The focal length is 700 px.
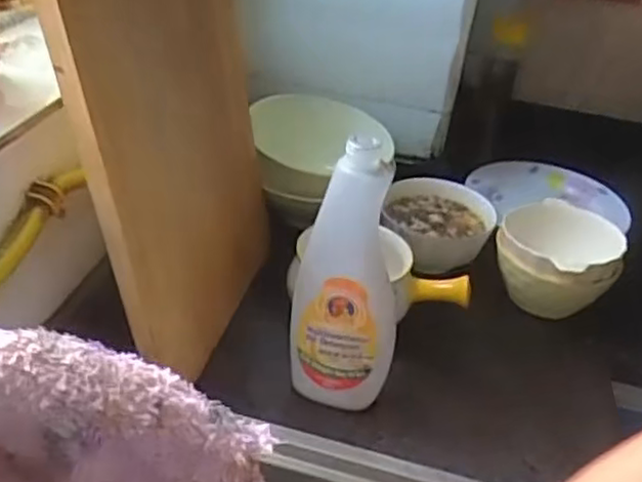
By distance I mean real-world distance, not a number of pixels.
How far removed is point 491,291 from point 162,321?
40.4cm

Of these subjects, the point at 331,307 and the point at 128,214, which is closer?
the point at 128,214

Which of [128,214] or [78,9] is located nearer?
[78,9]

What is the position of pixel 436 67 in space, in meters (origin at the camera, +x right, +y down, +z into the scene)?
(0.212, -0.319, 1.309)

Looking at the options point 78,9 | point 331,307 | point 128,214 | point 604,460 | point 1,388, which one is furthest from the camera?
point 331,307

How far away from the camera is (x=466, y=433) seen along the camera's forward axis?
2.219 feet

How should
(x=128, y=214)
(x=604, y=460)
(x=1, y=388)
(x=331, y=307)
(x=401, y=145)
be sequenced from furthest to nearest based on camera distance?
1. (x=401, y=145)
2. (x=331, y=307)
3. (x=128, y=214)
4. (x=604, y=460)
5. (x=1, y=388)

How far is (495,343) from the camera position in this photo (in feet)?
2.592

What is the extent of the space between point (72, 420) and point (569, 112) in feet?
3.790

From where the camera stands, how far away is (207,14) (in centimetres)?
73.8

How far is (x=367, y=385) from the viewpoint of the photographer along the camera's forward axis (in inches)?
25.27

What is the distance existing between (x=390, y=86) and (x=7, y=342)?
1174 mm

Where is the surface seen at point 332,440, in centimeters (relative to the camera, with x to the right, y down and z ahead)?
(1.0, 17.7, 62.6)

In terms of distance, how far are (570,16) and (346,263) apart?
31.39 inches

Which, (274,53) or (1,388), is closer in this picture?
(1,388)

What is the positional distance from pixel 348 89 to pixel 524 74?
0.309 metres

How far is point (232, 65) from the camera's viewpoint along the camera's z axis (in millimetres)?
838

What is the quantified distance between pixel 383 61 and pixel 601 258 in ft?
2.130

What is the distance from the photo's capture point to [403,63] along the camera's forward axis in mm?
1282

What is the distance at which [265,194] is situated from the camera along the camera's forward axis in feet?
2.725

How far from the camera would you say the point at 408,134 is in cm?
101.6

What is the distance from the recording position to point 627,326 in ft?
2.717

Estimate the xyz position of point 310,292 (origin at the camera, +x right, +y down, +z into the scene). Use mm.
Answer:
(-9, 45, 608)
